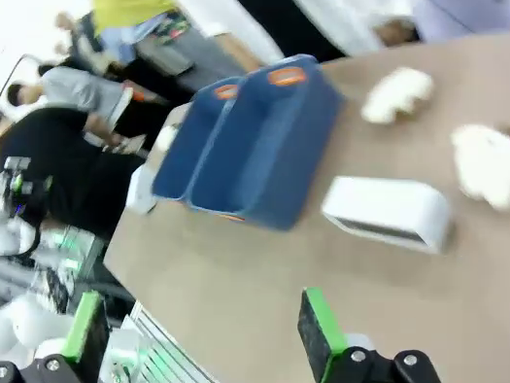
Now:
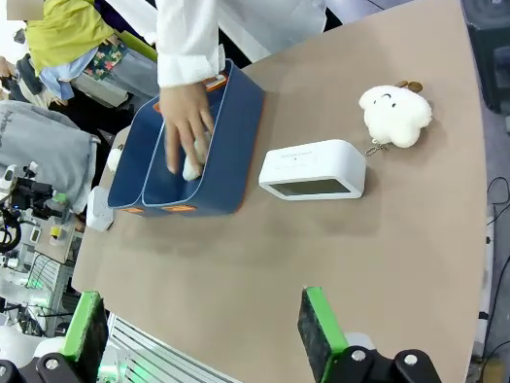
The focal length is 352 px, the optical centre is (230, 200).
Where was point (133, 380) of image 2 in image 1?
[151, 369]
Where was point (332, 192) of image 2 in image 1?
[404, 240]
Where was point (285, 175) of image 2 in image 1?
[355, 213]
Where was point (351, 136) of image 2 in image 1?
[436, 176]
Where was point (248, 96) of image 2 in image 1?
[321, 101]
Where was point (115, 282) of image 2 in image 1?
[147, 270]
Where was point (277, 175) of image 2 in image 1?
[345, 210]
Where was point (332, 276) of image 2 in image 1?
[384, 335]
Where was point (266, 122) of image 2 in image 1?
[338, 134]
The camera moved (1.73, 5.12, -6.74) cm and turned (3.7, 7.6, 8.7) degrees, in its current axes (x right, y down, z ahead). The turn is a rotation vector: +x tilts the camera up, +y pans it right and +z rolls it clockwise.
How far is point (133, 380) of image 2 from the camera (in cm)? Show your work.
In image 1: (151, 369)
Lens distortion: too large to triangulate
Estimated depth ≈ 92.1 cm
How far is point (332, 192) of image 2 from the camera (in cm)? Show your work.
In image 1: (404, 240)
Lens distortion: too large to triangulate
Estimated depth ≈ 43.2 cm
